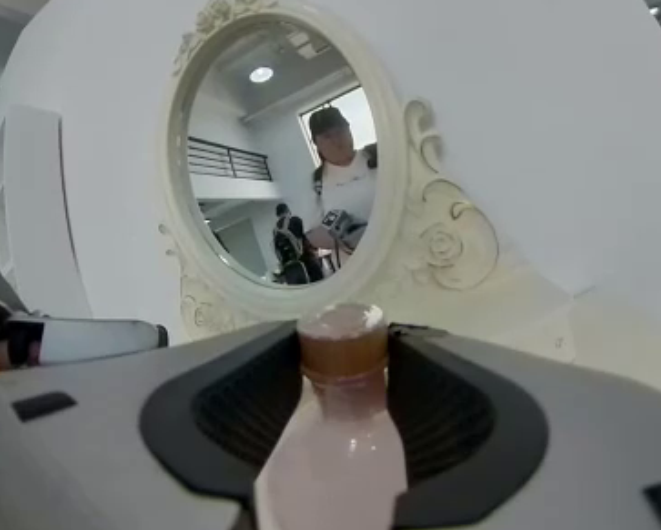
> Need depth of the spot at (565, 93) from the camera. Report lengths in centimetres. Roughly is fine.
30 cm
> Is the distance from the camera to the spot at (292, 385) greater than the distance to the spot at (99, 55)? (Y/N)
N
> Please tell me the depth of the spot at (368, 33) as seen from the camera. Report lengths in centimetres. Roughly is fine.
36 cm
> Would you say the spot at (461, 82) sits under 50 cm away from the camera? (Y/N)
Y
